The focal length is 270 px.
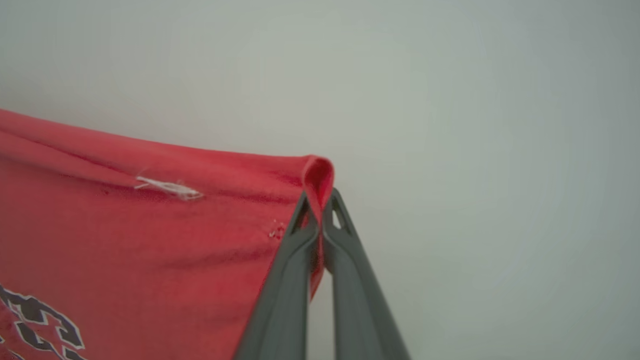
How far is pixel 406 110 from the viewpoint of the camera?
10.02 inches

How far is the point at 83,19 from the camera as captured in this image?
0.861 feet

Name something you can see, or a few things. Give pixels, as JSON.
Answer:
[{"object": "garment", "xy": [135, 247]}]

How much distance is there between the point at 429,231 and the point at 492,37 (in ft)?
0.66

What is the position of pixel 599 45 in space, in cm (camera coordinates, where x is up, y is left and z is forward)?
(12.7, -26.5, 23.7)

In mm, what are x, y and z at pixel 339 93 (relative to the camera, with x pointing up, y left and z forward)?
(85, -19, 260)

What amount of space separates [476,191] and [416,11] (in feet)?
0.60

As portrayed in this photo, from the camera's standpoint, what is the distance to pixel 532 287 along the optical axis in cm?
28.5

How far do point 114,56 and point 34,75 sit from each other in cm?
11.1

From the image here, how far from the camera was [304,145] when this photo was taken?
0.27m

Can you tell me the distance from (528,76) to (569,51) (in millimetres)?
44

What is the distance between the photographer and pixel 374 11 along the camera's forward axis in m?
0.25

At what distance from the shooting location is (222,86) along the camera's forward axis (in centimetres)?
26.8

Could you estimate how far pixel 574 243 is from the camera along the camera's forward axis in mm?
263

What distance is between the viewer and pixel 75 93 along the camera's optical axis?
28.1 cm
